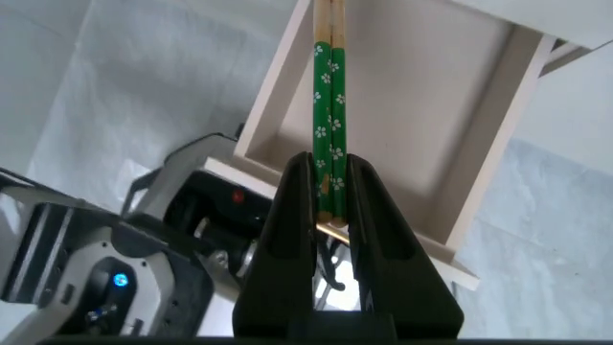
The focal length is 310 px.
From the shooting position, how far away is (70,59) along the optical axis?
1.092 metres

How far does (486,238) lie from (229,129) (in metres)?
0.879

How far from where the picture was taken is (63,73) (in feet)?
3.588

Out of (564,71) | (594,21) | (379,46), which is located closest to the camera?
(594,21)

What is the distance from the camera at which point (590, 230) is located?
2.942ft

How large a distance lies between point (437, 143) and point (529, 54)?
19.3 cm

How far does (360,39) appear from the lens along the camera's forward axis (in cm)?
59.7

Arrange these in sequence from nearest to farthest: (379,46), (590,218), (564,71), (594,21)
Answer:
1. (594,21)
2. (564,71)
3. (379,46)
4. (590,218)

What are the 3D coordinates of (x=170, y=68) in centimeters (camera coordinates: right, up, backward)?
(-46.8, 35.6, -107.9)

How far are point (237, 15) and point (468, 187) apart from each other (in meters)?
0.692

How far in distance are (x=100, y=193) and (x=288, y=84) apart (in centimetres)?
97.8

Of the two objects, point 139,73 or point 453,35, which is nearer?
point 453,35

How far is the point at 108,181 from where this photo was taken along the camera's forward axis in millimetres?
1140

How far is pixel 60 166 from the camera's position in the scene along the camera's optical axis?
3.820 feet

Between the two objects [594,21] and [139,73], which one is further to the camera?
[139,73]

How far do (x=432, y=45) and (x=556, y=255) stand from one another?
0.769 metres

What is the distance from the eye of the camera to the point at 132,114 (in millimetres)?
1108

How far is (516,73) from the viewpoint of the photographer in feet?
1.557

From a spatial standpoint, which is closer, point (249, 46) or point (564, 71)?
point (564, 71)

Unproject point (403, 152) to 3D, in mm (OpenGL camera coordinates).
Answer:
(185, 35, -591)

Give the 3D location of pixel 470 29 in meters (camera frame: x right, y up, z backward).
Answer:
(0.307, 0.265, -0.579)

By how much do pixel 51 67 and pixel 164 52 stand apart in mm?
375

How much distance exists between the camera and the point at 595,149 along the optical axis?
726 millimetres
